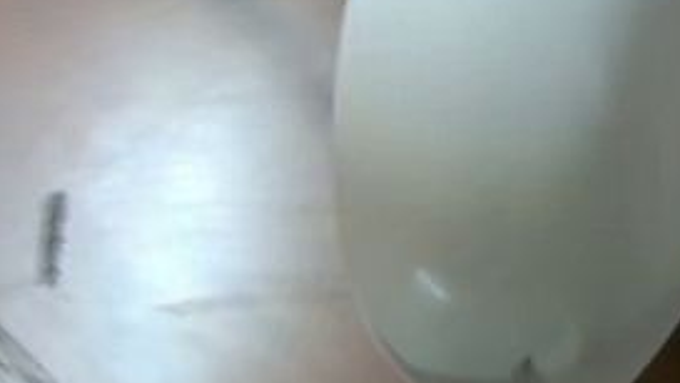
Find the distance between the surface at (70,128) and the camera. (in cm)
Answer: Approx. 11.1 centimetres
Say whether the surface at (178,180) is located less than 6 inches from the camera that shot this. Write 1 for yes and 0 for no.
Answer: 1
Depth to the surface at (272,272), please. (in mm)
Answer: Approx. 115 millimetres
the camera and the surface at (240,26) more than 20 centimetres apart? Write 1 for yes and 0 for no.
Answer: 0
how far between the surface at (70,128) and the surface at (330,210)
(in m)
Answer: Approx. 0.033 metres
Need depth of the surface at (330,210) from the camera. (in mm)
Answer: Approx. 110 millimetres
